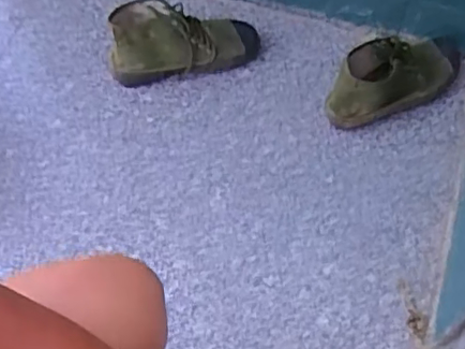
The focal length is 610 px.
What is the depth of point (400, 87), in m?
0.970
